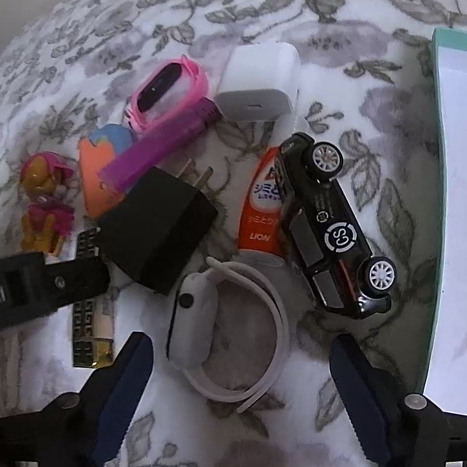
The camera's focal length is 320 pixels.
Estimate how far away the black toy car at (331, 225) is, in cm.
11.1
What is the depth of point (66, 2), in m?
0.435
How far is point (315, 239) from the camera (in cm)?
10.5
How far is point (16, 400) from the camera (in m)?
0.180
